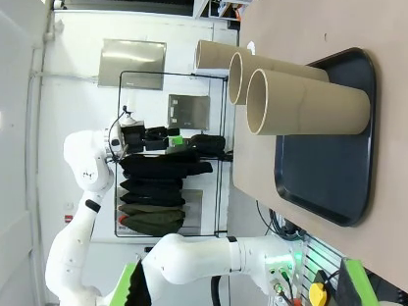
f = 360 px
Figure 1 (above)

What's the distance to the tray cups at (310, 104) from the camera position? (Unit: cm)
42.4 cm.
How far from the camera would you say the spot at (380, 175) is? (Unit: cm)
42.7 cm.
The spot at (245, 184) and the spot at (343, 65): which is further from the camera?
The spot at (245, 184).
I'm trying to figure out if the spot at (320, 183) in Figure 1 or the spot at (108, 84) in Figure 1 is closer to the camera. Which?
The spot at (320, 183) in Figure 1.
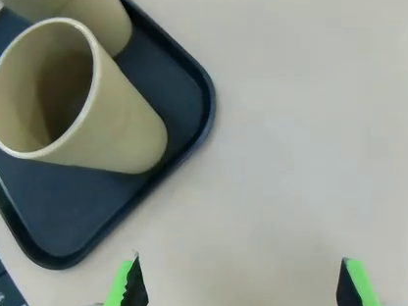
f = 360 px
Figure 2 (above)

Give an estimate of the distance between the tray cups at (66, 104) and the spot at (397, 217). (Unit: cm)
30.5 cm.
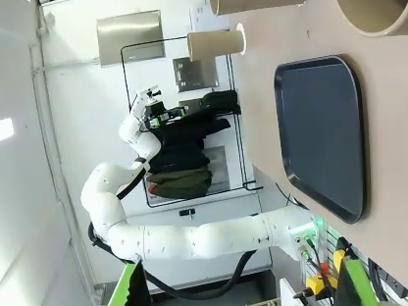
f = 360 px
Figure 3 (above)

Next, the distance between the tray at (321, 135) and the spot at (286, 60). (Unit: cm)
19.9 cm.
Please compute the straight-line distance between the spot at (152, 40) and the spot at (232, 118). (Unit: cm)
134.9 cm.
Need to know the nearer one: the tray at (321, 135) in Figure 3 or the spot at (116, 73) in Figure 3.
The tray at (321, 135) in Figure 3.
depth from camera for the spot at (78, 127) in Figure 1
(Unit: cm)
409.8 cm.
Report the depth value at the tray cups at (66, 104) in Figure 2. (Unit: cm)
28.2 cm.
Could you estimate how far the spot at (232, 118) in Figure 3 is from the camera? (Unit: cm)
431.8 cm.
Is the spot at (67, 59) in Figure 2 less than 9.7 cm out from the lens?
No.
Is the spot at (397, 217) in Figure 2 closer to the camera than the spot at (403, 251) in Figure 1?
Yes.
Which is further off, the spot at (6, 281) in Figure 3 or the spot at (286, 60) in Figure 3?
The spot at (6, 281) in Figure 3.
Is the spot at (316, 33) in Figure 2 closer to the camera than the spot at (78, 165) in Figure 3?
Yes.
